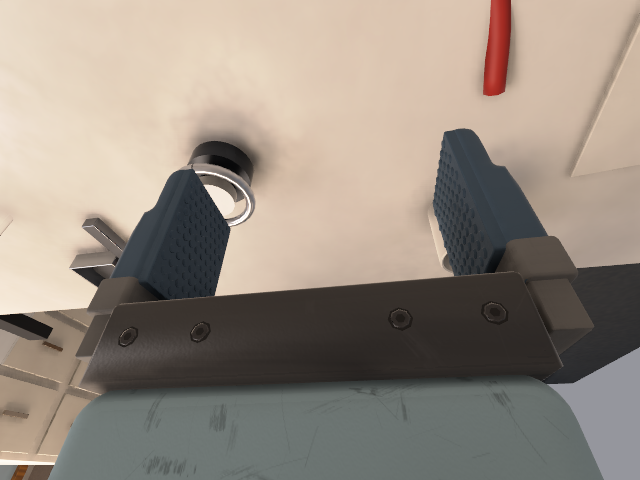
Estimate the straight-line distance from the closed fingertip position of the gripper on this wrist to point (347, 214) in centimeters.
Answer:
36.1

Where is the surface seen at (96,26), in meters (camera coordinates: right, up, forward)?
(-0.209, 0.199, 0.288)

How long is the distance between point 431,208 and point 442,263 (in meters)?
0.087

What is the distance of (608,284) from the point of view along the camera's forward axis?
210.3cm

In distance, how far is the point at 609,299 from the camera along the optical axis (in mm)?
2273

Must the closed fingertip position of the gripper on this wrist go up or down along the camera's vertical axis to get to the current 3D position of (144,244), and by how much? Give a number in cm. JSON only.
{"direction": "down", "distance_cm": 2.3}

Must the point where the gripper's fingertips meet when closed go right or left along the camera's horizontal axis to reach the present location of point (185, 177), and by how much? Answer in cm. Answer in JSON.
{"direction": "left", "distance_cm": 5.2}

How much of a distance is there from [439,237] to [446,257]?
0.151 ft

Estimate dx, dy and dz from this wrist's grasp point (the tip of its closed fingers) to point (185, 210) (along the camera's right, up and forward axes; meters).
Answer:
(-0.049, -0.011, -0.017)

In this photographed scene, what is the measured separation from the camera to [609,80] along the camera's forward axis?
1.061ft

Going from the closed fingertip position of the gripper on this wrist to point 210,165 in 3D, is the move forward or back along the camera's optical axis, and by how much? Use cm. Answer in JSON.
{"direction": "forward", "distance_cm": 20.9}

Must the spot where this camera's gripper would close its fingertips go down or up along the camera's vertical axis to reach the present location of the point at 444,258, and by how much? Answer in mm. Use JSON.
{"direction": "down", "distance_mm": 49}

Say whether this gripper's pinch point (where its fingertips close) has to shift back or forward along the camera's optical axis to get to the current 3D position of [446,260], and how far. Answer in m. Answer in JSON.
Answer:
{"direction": "forward", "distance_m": 0.319}

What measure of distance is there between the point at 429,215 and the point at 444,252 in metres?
0.080

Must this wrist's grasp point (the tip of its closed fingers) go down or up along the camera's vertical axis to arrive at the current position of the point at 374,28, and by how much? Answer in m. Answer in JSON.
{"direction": "up", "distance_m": 0.175}

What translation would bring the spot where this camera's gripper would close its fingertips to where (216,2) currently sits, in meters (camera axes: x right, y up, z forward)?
(-0.092, 0.188, 0.143)

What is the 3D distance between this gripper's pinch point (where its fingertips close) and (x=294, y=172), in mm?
303

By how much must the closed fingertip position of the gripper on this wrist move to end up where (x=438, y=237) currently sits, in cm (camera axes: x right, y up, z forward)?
(16.4, -1.9, 29.8)

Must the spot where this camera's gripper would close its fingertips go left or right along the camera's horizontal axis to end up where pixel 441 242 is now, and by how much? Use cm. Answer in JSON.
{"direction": "right", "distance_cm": 16.4}

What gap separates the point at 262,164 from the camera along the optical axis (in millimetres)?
412
